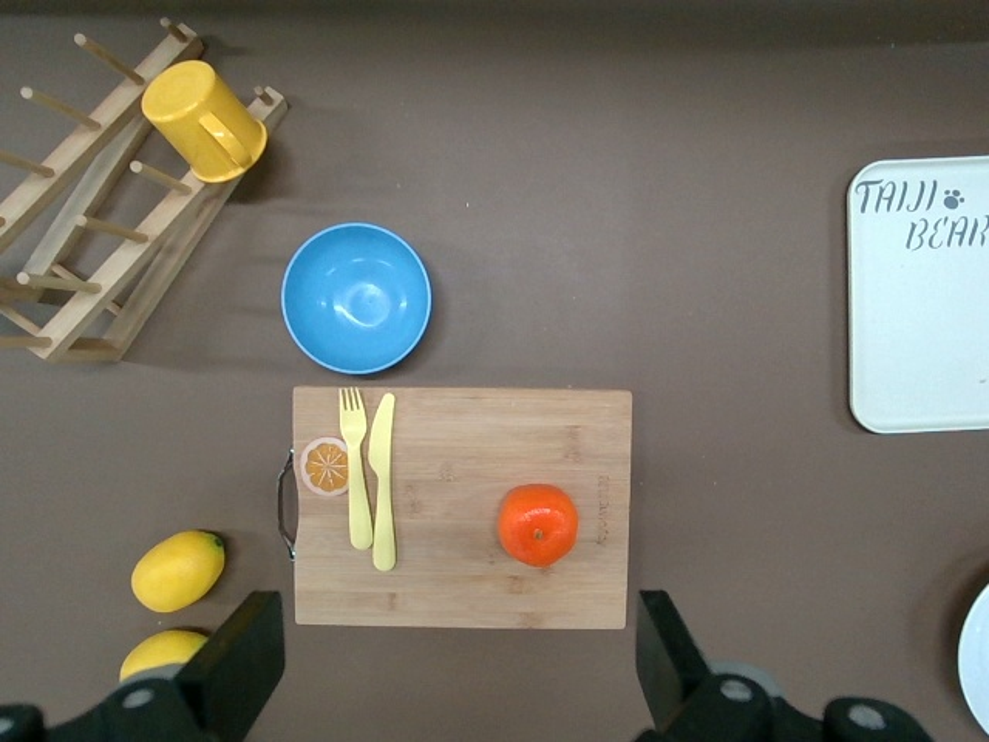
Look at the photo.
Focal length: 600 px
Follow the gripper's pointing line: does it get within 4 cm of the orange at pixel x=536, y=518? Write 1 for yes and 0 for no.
0
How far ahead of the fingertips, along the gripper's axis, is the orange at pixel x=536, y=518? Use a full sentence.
Along the gripper's pointing direction, the orange at pixel x=536, y=518 lies ahead of the fingertips by 35.6 cm.
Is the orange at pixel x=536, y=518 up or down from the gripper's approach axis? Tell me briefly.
Shift down.
